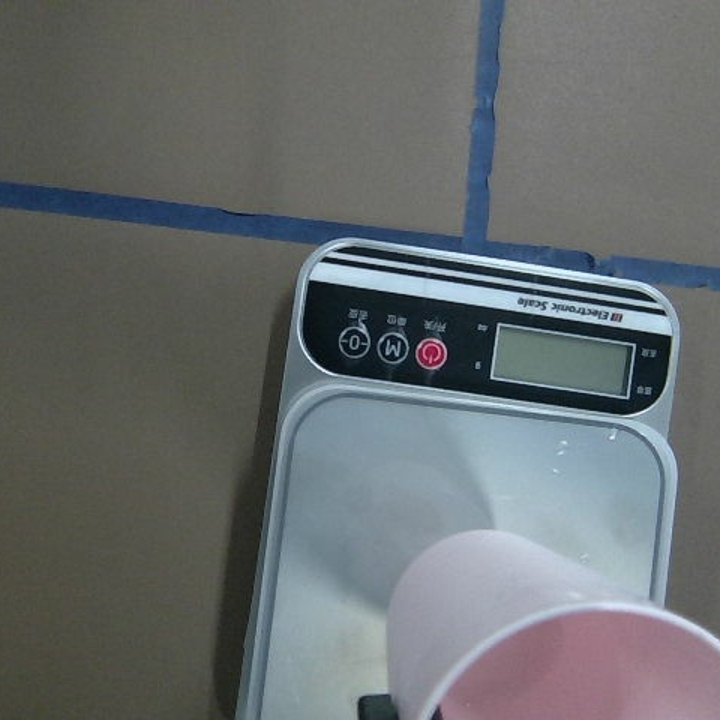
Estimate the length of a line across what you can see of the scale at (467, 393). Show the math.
Real size ≈ 14.4 cm
Edges: (272, 475), (669, 531)
Size in pixels = √((669 - 272)² + (531 - 475)²) = 401 px
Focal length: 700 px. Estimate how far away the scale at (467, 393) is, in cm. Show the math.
Distance = focal length × real size / size in pixels = 700 × 14.4 / 401 = 25.1 cm
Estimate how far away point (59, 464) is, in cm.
27.1
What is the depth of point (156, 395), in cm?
27.4
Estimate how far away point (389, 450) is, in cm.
24.7
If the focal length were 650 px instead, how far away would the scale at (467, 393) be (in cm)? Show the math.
Distance = focal length × real size / size in pixels = 650 × 14.4 / 401 = 23.3 cm
